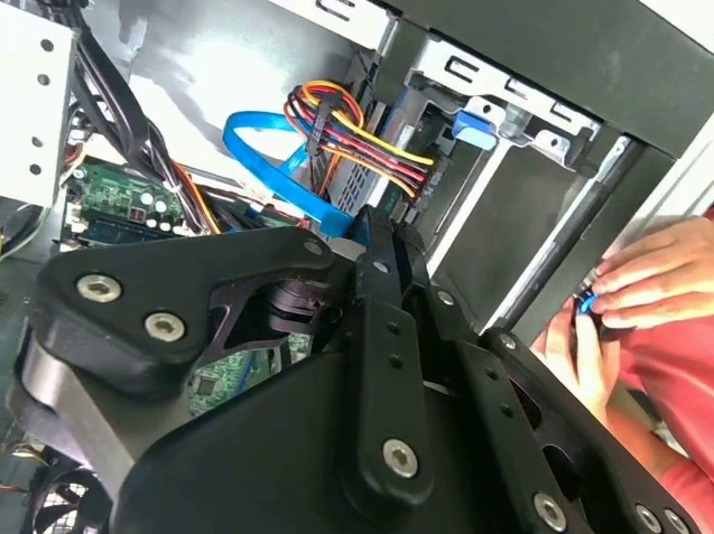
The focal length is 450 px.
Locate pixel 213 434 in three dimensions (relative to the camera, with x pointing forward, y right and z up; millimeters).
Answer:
(61, -20, -23)

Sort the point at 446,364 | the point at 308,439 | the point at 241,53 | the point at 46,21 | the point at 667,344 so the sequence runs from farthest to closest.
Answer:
the point at 667,344
the point at 241,53
the point at 46,21
the point at 446,364
the point at 308,439

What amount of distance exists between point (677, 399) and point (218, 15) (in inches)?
29.54

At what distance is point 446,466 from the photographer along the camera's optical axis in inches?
2.90

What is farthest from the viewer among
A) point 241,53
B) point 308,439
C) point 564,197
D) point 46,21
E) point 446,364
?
point 241,53

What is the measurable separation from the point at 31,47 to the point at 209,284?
10.6 cm

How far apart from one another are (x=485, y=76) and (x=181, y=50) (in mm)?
211

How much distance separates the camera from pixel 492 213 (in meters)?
0.271

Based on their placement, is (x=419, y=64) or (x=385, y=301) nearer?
(x=385, y=301)

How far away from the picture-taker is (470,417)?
0.083m

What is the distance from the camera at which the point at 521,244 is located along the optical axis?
0.233 m

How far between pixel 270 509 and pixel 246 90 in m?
0.291

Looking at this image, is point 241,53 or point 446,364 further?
point 241,53

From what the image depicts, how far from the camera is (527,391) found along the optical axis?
0.106 meters

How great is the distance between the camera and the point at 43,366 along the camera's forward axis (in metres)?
0.067

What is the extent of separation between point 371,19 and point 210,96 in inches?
7.58

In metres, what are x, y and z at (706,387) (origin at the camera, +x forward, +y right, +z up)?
(0.601, 0.476, -0.165)

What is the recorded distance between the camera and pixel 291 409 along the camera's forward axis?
0.071 meters

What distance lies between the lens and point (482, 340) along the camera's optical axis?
119mm

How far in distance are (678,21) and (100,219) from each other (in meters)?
0.328

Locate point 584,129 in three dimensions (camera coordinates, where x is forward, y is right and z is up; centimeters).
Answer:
(17.3, 8.9, 5.4)

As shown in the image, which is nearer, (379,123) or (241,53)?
(379,123)

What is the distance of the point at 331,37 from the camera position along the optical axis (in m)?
0.290
